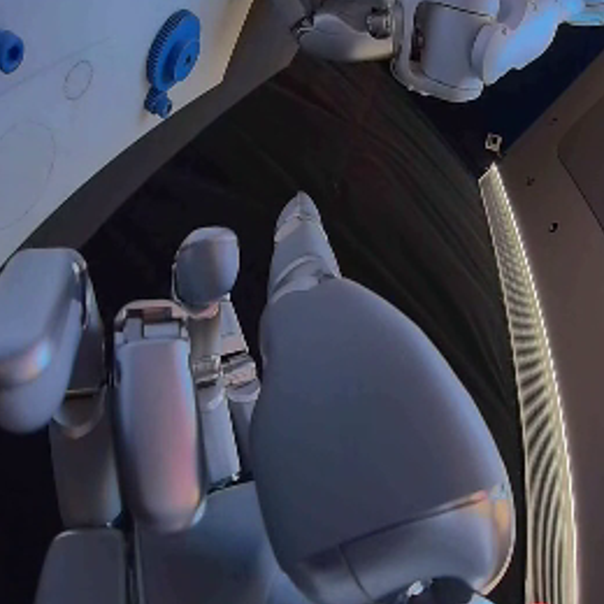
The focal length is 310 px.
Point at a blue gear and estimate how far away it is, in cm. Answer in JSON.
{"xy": [173, 52], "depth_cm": 21.5}
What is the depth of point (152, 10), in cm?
17.5
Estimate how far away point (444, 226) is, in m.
1.72
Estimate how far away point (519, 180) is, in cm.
213.7
